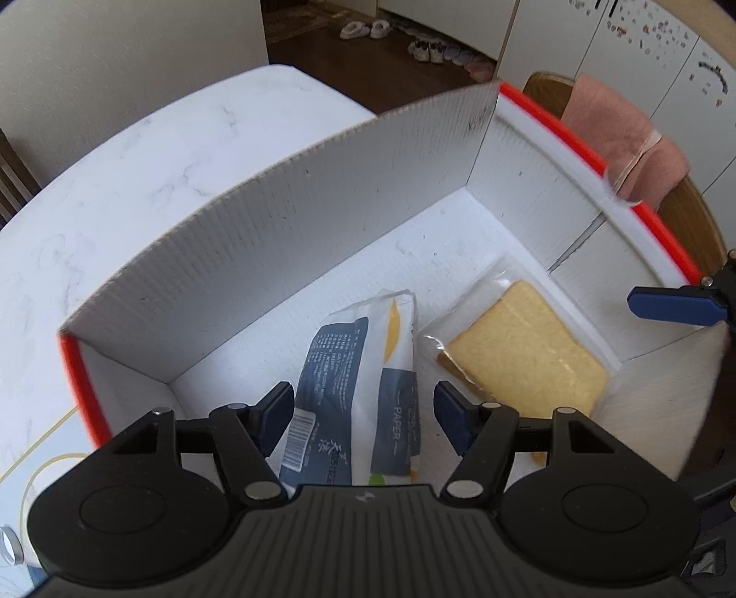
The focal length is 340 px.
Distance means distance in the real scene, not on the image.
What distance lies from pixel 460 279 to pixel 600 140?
36.0 cm

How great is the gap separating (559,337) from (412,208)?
0.14 meters

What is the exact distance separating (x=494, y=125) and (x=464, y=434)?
0.20m

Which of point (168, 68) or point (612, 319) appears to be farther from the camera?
point (168, 68)

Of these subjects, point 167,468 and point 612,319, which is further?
point 612,319

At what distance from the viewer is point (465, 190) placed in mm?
271

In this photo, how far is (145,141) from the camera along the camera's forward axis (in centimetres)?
29.5

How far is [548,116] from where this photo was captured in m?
0.16

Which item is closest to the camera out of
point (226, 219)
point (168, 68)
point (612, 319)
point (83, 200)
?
point (226, 219)

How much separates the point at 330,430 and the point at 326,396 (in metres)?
0.02

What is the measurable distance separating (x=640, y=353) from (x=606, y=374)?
0.130 feet

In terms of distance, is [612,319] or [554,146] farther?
[612,319]

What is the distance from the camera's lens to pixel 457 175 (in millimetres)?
247

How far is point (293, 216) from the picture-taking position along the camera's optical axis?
0.547 ft

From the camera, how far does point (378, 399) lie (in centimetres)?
14.1

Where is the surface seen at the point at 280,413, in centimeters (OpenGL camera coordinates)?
(-3.1, -4.0, -12.3)

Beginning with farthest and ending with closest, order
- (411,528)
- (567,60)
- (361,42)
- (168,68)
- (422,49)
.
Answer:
(361,42) > (422,49) > (567,60) > (168,68) > (411,528)

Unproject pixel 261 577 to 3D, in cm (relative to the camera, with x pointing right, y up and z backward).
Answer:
(-1.5, -4.0, -3.7)

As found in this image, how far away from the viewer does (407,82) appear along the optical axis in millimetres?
1555

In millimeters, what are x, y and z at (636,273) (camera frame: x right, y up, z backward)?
(173, 21, -168)

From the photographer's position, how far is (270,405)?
4.53 inches

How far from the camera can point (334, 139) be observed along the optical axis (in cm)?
14.3

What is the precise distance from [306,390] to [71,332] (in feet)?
0.40
